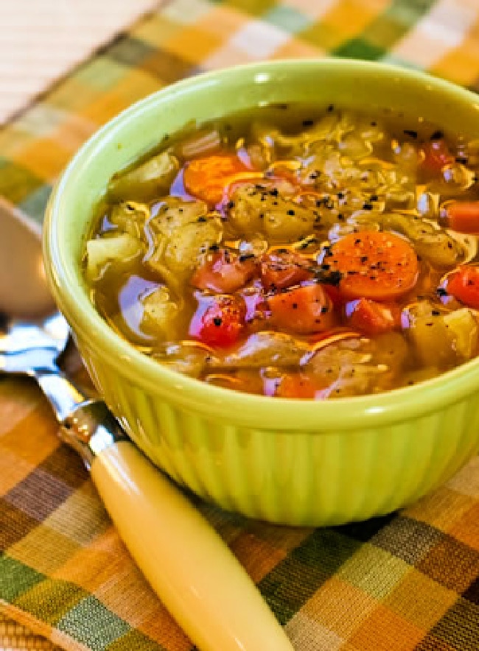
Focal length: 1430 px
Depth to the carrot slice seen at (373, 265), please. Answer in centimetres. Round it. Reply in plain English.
Maybe 36 cm.
